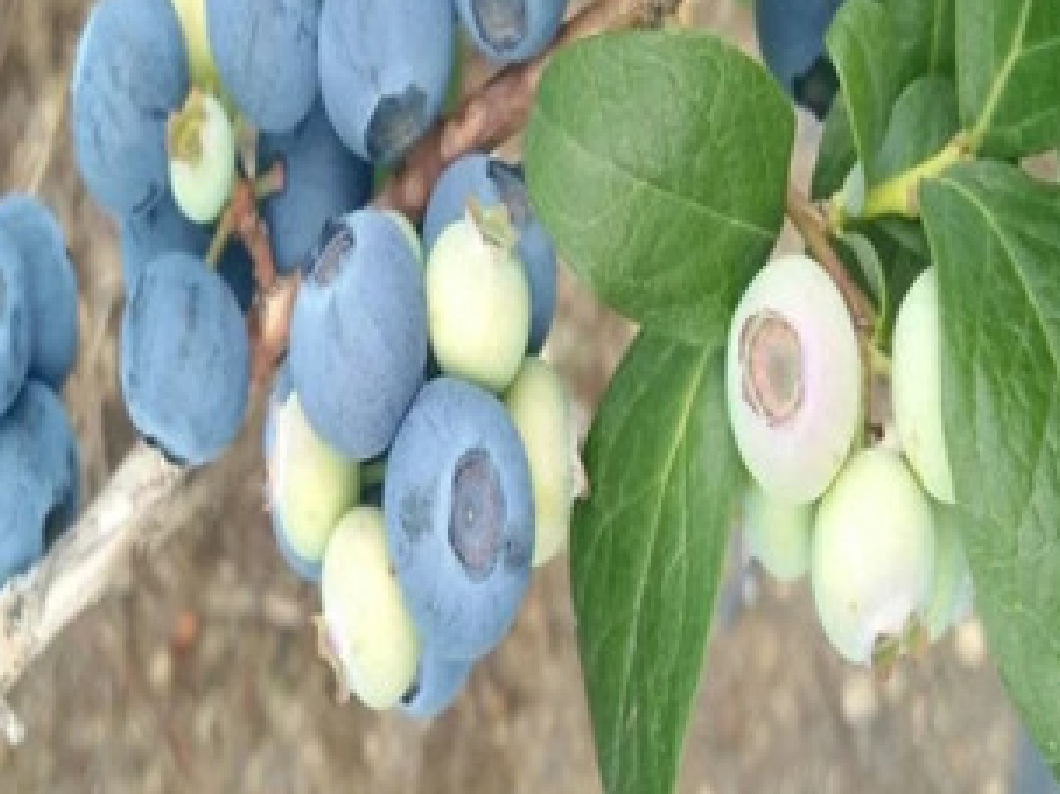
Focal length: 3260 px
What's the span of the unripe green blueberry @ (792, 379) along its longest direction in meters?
0.014 m
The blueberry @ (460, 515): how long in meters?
0.016 m
